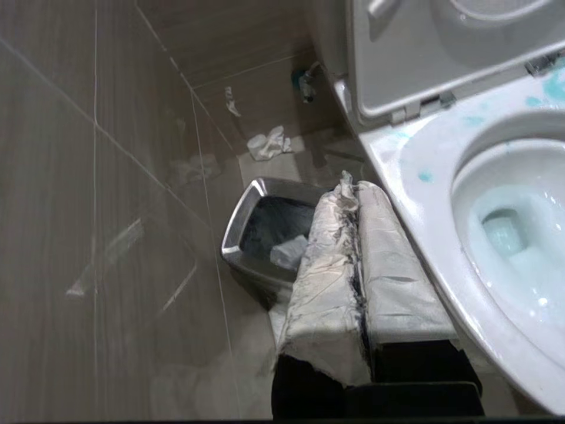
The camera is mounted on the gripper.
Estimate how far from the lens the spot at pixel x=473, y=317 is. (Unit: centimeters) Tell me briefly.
Looks like 37.2 centimetres.
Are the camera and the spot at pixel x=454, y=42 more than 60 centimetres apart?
No
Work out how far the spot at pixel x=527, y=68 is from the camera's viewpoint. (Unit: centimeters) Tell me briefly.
Depth: 46.8 centimetres.
